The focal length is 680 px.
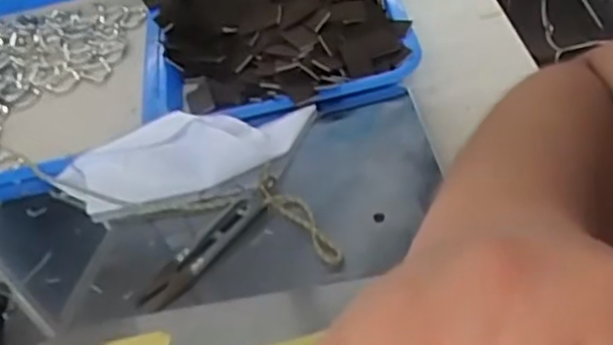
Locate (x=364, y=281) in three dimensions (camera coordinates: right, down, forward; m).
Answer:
(0.037, 0.066, 0.421)

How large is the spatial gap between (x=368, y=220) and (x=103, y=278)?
6.87 inches

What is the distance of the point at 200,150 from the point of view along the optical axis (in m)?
0.505

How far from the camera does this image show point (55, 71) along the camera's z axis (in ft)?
2.128

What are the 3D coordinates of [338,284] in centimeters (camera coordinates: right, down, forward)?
(2.1, 6.8, 42.1)

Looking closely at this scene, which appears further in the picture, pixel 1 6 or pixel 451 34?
pixel 1 6

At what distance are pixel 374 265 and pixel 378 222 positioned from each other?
0.106 feet

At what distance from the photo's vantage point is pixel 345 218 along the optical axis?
452mm

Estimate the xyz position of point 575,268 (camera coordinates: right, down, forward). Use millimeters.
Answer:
(55, 19, 134)

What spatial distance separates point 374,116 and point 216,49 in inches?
6.48

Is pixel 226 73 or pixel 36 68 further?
pixel 36 68

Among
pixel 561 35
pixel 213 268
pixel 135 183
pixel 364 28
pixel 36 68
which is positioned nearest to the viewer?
pixel 213 268

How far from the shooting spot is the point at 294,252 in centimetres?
44.3

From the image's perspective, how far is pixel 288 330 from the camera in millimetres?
406

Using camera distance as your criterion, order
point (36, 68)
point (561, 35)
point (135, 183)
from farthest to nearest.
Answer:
1. point (561, 35)
2. point (36, 68)
3. point (135, 183)

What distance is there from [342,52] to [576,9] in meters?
0.397

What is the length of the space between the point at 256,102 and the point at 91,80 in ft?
0.619

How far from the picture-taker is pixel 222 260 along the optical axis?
0.452m

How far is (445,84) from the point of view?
56.8cm

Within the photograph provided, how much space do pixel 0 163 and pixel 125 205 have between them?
141mm

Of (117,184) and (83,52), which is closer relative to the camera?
(117,184)

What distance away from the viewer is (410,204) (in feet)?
1.475

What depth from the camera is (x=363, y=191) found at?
47.0 centimetres
